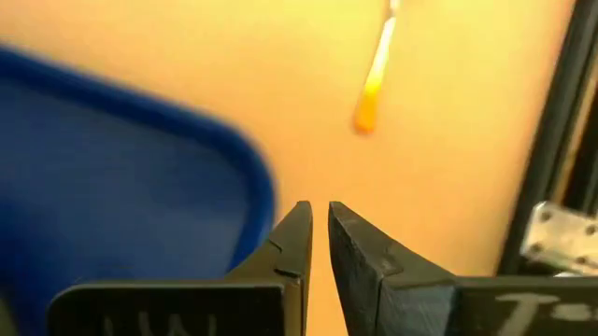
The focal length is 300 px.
[INFO] pixel (x=163, y=221) depth estimate: 233 mm
[INFO] lens-to-pixel (x=293, y=144) distance: 250 mm
[INFO] pixel (x=134, y=259) observed depth: 231 mm
[INFO] pixel (x=106, y=145) camera range: 224 mm
[INFO] sensor-to-pixel (x=361, y=128) distance: 260 mm
